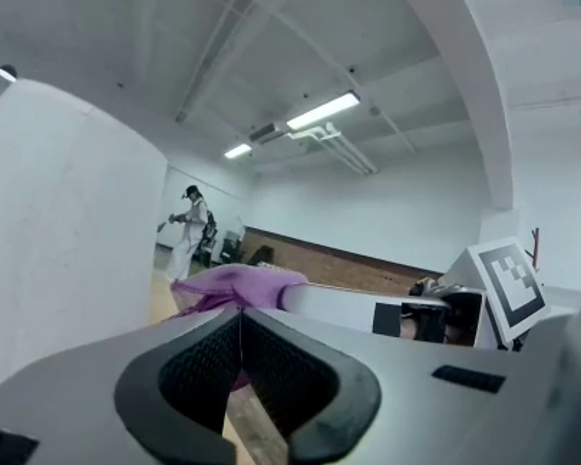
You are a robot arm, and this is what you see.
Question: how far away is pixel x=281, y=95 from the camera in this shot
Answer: roughly 3.21 m

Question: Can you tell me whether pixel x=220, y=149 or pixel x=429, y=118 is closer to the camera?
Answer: pixel x=429, y=118

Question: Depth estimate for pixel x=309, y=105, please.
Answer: roughly 3.28 m

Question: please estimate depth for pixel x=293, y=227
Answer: roughly 4.89 m

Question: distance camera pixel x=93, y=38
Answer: roughly 2.04 m

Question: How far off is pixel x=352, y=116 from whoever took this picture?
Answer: roughly 3.07 m

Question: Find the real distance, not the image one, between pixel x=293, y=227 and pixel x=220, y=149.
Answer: roughly 3.16 m

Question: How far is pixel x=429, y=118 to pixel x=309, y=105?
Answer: roughly 1.84 m

